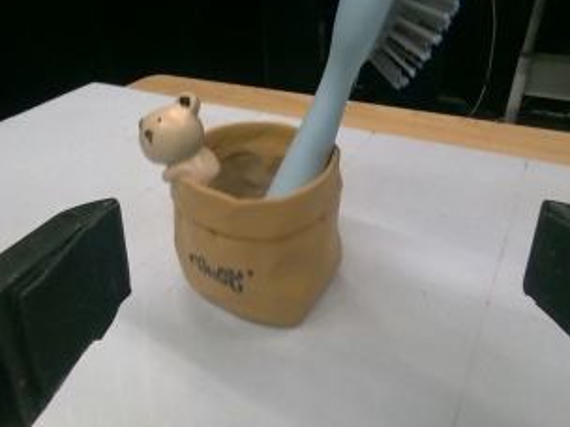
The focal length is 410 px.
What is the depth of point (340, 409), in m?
0.16
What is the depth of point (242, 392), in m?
0.17
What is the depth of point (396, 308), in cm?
20.0
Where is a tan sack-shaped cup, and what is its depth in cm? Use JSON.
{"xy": [257, 244], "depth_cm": 16.5}
